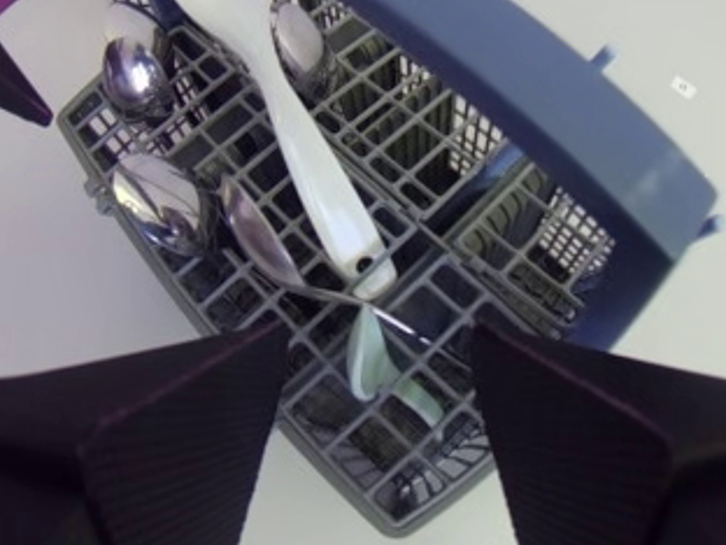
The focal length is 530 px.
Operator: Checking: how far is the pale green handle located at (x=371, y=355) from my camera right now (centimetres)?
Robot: That's 14.1 centimeters.
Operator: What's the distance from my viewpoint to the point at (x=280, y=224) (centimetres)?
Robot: Roughly 17.2 centimeters.
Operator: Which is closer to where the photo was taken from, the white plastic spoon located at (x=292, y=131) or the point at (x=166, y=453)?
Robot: Should be the point at (x=166, y=453).
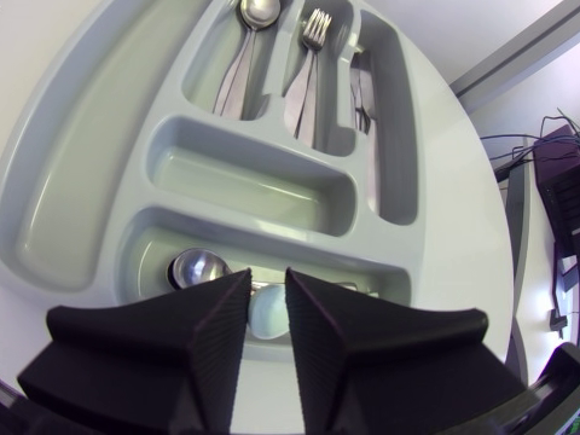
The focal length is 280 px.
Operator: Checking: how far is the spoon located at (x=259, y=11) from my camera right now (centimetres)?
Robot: That's 22.1 centimeters.
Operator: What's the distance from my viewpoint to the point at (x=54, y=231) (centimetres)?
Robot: Roughly 12.3 centimeters.
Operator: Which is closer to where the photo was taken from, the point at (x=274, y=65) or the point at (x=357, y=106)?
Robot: Should be the point at (x=274, y=65).
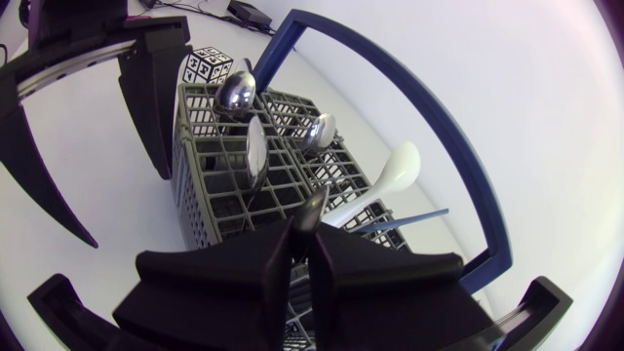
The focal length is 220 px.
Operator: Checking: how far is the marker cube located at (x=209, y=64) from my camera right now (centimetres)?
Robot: That's 31.4 centimeters.
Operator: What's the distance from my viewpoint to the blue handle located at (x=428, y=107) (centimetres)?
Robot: Roughly 7.6 centimeters.
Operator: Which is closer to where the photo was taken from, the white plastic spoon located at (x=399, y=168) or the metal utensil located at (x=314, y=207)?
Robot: Should be the metal utensil.
